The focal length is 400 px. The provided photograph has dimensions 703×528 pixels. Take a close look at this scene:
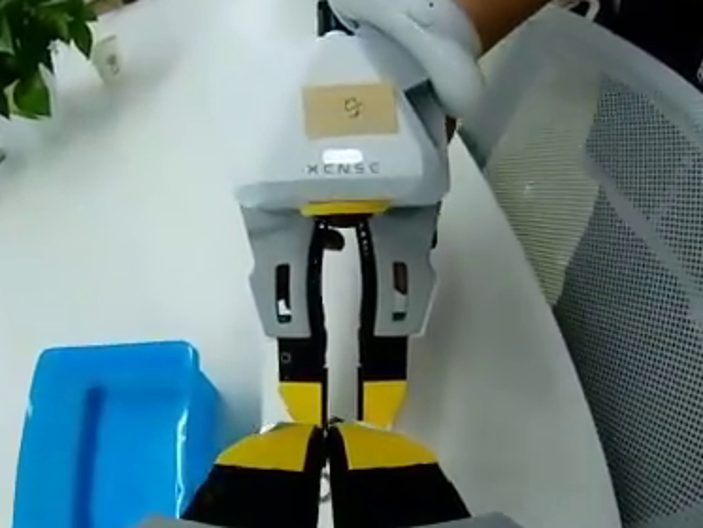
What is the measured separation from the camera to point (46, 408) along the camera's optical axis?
0.186 meters

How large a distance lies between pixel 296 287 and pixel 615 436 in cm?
27.1

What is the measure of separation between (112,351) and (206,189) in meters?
0.204

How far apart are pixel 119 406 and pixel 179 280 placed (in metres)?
0.113

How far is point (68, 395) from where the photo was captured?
0.688 ft

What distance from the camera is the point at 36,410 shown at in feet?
0.580

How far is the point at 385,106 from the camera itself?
100mm

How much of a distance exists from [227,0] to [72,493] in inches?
44.89

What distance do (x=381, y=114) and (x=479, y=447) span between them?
19.2cm

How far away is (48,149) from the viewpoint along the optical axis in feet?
1.546

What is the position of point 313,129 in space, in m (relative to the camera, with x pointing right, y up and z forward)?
(-0.010, 0.035, 0.099)

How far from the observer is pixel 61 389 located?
0.670 ft

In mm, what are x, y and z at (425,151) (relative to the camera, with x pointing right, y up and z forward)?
(20, 30, 102)

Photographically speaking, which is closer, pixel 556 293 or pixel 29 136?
pixel 556 293

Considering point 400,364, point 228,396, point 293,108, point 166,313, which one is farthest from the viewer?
point 166,313

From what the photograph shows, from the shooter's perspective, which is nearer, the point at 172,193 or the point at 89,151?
the point at 172,193

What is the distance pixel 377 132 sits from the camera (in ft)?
0.327

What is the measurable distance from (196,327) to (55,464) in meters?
0.146

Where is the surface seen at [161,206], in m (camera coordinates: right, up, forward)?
(-0.185, 0.055, 0.354)

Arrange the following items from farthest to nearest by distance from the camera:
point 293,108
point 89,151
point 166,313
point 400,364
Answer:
1. point 89,151
2. point 166,313
3. point 400,364
4. point 293,108

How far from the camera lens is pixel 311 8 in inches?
28.44

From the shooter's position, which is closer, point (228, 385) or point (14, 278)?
point (228, 385)

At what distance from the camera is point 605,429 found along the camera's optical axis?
252 mm
